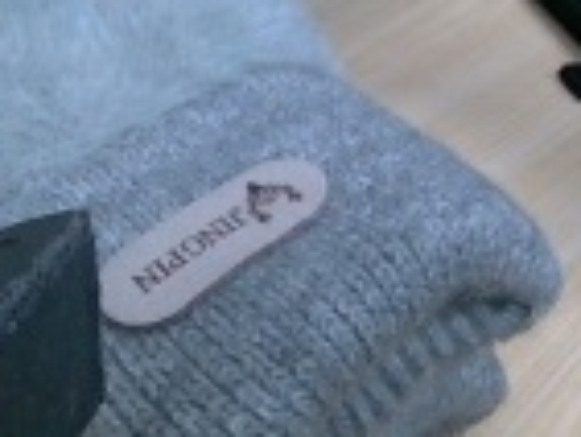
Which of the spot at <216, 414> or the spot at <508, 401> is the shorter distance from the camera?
The spot at <216, 414>.
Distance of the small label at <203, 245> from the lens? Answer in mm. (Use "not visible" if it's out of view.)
About 138 millimetres.
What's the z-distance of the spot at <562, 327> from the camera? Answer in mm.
About 218 millimetres.
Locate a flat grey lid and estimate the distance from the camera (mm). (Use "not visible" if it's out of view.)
not visible
